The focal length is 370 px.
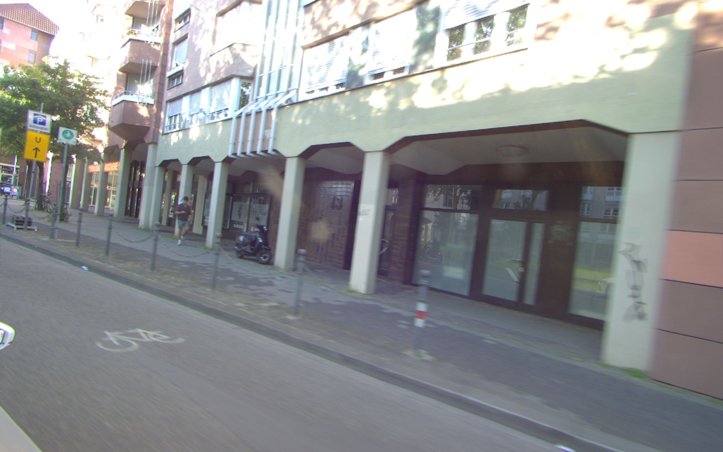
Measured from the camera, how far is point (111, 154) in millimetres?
25344

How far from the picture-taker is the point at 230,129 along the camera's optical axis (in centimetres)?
1329

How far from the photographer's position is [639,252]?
500 cm

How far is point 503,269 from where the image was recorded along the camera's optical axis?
9.00 meters

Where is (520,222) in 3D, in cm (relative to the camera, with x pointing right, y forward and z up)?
(373, 883, 31)

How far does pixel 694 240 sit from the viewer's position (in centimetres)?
456

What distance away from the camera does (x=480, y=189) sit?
34.7 feet

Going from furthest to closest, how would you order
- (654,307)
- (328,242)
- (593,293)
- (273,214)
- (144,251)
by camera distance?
(273,214), (328,242), (144,251), (593,293), (654,307)

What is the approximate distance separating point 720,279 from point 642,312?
0.89m

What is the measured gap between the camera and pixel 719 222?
4.41m

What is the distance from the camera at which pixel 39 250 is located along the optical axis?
9.33m

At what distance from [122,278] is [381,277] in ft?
22.4

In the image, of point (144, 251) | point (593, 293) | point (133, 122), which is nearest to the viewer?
point (593, 293)

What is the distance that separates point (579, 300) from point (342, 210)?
7.41m

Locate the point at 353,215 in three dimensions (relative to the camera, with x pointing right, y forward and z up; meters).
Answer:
(-0.34, 12.33, 0.66)

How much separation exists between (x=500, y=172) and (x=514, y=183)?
46cm

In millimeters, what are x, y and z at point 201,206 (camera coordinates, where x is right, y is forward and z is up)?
(-8844, 20334, 1572)

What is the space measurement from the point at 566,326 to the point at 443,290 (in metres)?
3.16

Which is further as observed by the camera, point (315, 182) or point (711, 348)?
point (315, 182)

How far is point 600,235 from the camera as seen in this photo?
771 cm

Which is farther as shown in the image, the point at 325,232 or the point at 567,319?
the point at 325,232

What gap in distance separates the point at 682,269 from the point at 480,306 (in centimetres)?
442
